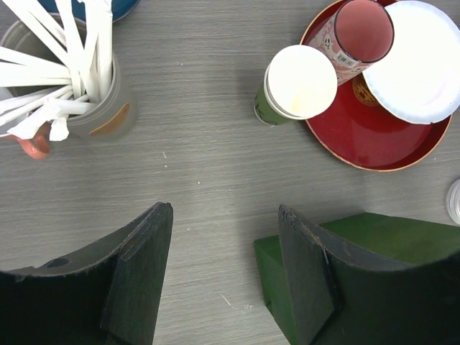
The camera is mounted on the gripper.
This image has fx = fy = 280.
Counting only the direction the gripper points, the white lid at (x=302, y=77) is ahead of the jaw tips by 225 mm.
The red plate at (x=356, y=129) lies at roughly 483 mm from the camera.
Lining my fingers up with the red plate takes a sideways move of 223 mm to the right.
The off-center distance of the small pink cup at (x=356, y=37) from the gripper centerline is 168 mm to the right.
The sideways correction needed to align the end effector with the white lid at (x=302, y=77) is 93 mm to the right.
